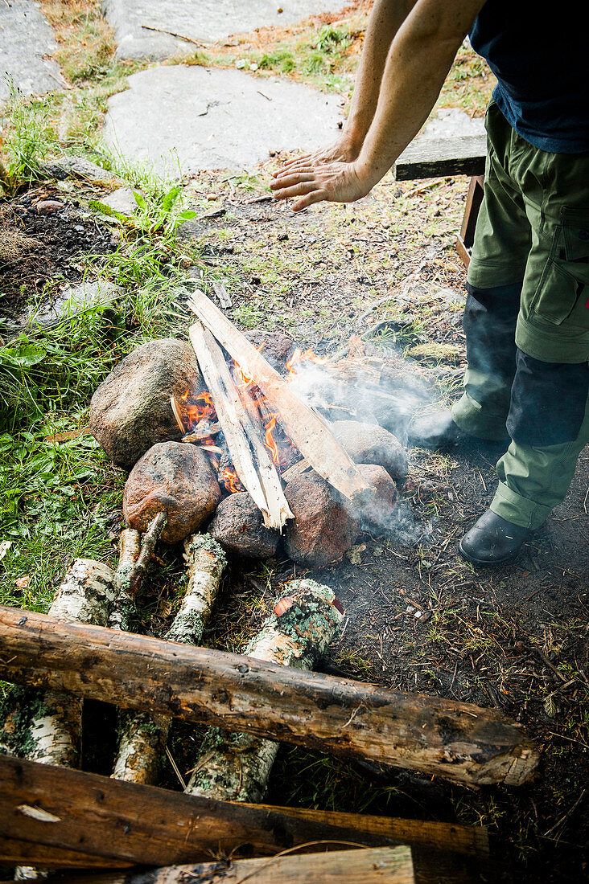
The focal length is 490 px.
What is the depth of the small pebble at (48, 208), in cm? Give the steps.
Edges: (36, 208), (64, 204)
True size: about 27.4 cm
Apparent size = sqrt((64 - 36)^2 + (208 - 204)^2) = 28 px
Distance from the camera = focal length * true size / apparent size = 490 * 27.4 / 28 = 479.5 cm
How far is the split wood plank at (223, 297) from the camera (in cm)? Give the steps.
Edges: (216, 281), (228, 308)
True size: about 25.7 cm
Apparent size = sqrt((228 - 216)^2 + (308 - 281)^2) = 30 px
Distance from the camera = focal length * true size / apparent size = 490 * 25.7 / 30 = 419.8 cm
